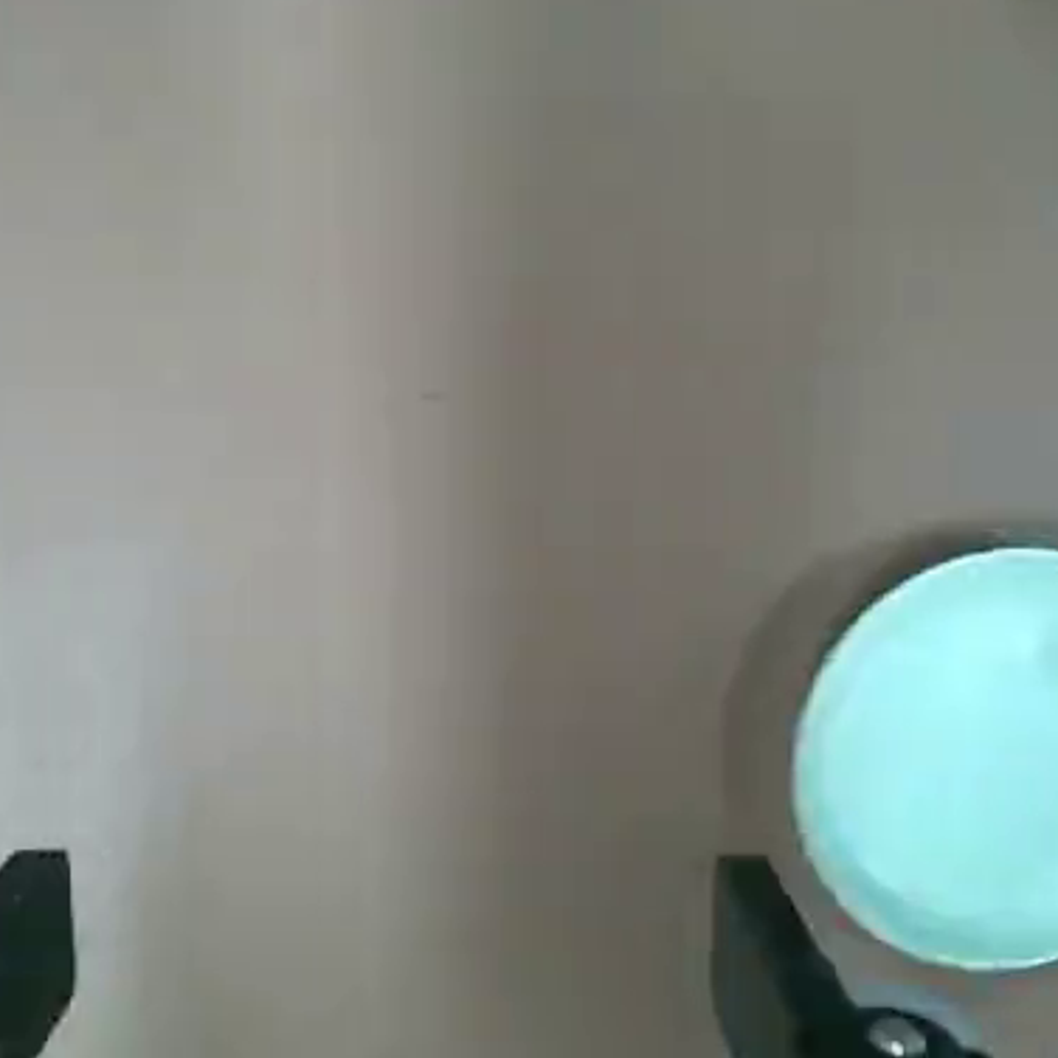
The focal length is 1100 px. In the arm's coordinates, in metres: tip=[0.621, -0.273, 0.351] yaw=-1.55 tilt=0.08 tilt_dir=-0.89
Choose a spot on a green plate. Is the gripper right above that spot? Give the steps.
Green plate: pixel (1000, 755)
Spot straight below the gripper: (402, 572)
Error right in the picture ~ 0.280 m
Error up in the picture ~ -0.088 m
Picture right, in the arm's axes = (cos(yaw), sin(yaw)) = (cos(-1.55), sin(-1.55)) = (0.021, -1.000)
Picture up, in the arm's axes = (-sin(yaw), cos(yaw)) = (1.000, 0.021)
Move = error right * picture right + error up * picture up = 0.280 * (0.021, -1.000) + (-0.088) * (1.000, 0.021) = (-0.082, -0.282) m
Target = tip + move = (0.621, -0.273) + (-0.082, -0.282) = (0.539, -0.555) m
Distance to move = sqrt((-0.082)**2 + (-0.282)**2) = 0.294 m
Lined up (within 0.02 m)? 0.294 >= 0.02, so no
